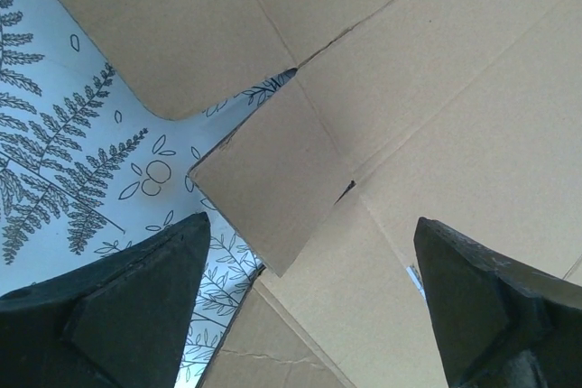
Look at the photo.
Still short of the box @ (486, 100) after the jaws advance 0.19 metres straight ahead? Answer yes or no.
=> No
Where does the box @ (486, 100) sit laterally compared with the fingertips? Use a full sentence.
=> The lateral move that lines the hand up with the box @ (486, 100) is 0.094 metres to the right.
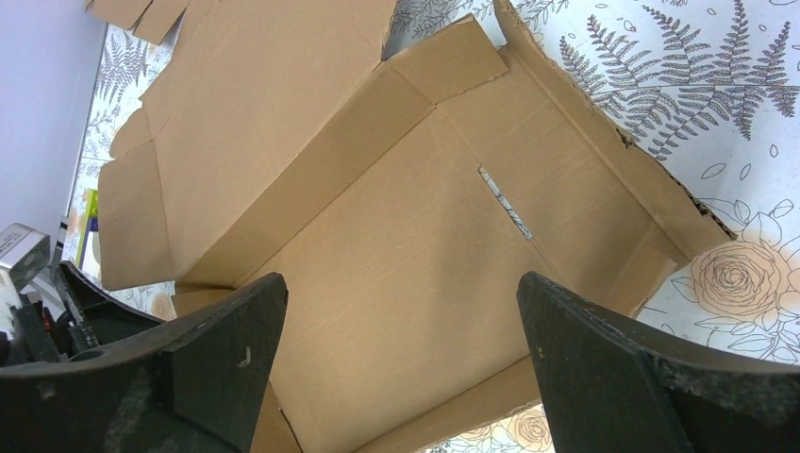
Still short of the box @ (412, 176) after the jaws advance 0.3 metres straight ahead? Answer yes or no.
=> No
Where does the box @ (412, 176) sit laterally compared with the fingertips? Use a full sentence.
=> The lateral move that lines the hand up with the box @ (412, 176) is 0.007 metres to the right.
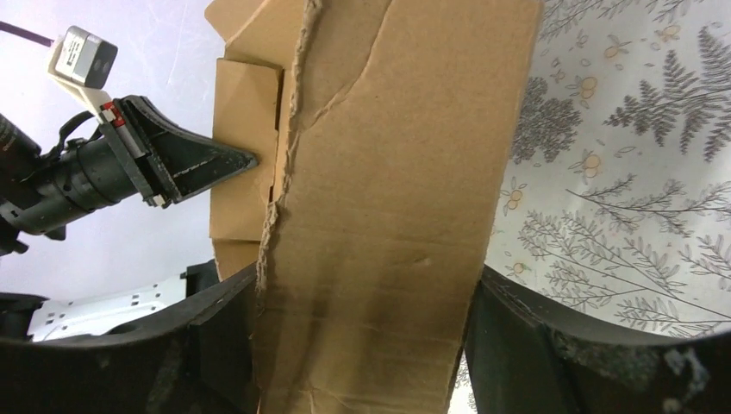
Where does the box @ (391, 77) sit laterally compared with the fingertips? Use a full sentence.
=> The lateral move that lines the hand up with the box is 0.006 metres to the right.
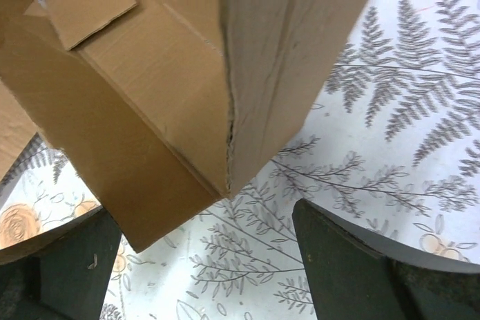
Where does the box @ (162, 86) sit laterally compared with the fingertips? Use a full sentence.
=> The lateral move that lines the hand up with the box @ (162, 86) is 0.028 metres to the left.
